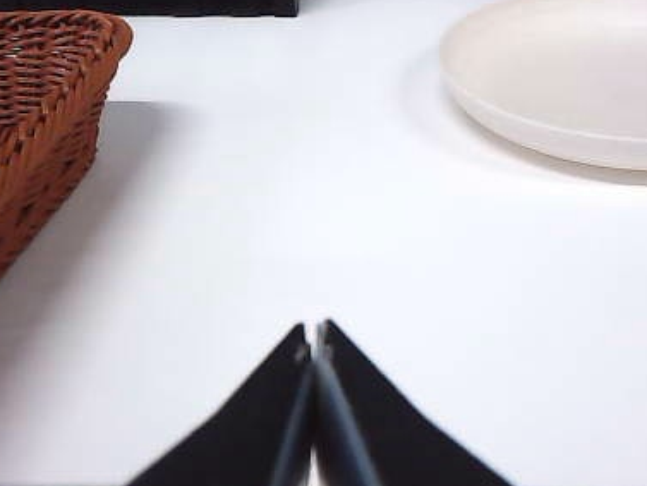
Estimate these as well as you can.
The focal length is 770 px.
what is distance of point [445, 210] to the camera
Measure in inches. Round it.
14

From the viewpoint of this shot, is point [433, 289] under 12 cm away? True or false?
false

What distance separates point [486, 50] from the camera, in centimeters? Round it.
45

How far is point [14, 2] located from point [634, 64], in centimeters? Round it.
45

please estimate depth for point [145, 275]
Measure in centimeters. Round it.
33

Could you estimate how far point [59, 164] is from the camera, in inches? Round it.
14

